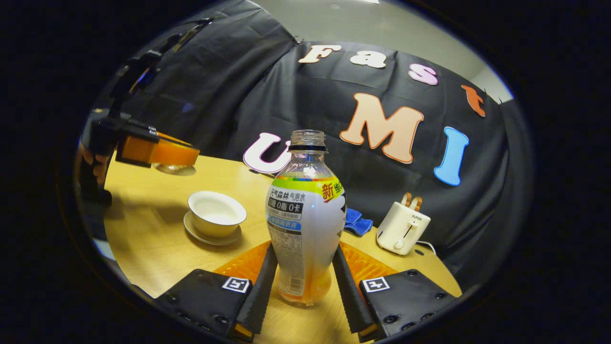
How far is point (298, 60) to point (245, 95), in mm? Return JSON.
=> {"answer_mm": 526}
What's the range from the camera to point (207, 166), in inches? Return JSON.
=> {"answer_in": 21.5}
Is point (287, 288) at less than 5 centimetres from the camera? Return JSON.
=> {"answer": false}
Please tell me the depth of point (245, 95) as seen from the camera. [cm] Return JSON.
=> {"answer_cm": 86.0}
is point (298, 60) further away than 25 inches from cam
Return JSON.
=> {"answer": true}
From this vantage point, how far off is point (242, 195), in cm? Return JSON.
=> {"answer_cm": 45.6}
